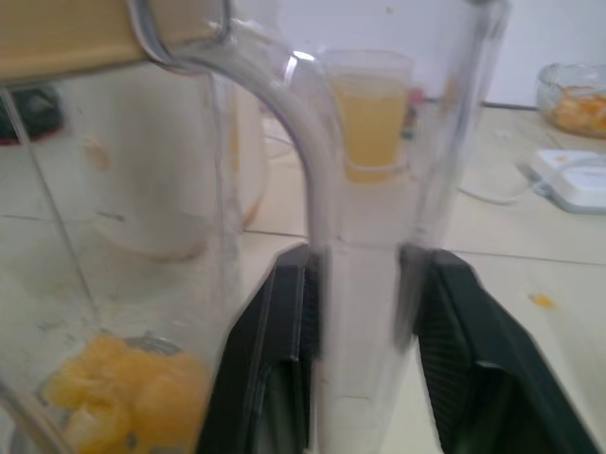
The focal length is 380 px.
Q: Which one is closer up, the surface at (530, 270) or the surface at (88, 391)?
A: The surface at (88, 391)
Q: What depth would a depth sensor at the camera report for the surface at (427, 369), in cm? Round it.
A: Approx. 8 cm
Q: Depth of the surface at (531, 185) from the viewer, in cm? Round it.
A: Approx. 38 cm
Q: What distance is there between the surface at (427, 355) and the surface at (531, 185), in cm? Round it.
A: Approx. 38 cm
Q: Give the 3D distance separating the surface at (533, 129) and the surface at (530, 270). Use cm. Round it.
A: Approx. 34 cm
Q: Distance of the surface at (533, 129) from the lens, in cm? Round it.
A: Approx. 52 cm
